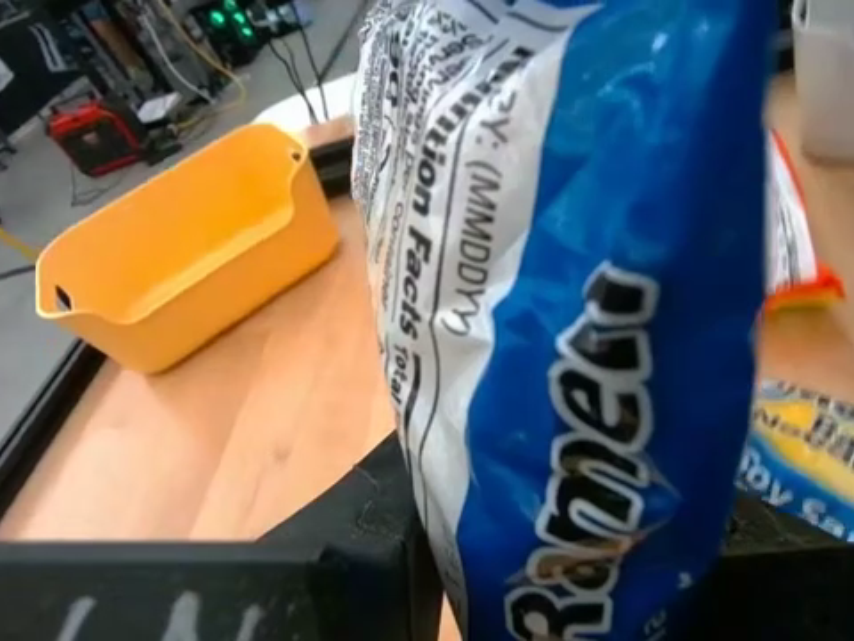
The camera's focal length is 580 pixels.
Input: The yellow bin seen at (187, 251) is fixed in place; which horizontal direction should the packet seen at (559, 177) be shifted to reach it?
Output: left
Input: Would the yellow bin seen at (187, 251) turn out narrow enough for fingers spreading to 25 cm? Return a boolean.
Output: true
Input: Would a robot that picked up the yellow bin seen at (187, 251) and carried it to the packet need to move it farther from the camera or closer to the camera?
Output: closer
